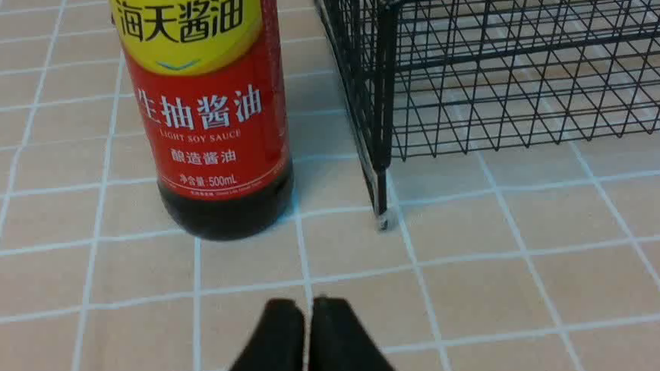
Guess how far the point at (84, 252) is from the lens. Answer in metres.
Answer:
0.326 m.
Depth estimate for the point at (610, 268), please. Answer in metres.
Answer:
Depth: 0.315 m.
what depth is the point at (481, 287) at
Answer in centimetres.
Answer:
About 30.8 cm from the camera.
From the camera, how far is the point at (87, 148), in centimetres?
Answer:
38.3 cm or so.
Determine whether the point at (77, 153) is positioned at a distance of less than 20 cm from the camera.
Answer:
No
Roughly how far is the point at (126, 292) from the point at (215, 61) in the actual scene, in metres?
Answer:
Roughly 0.119 m in a straight line.
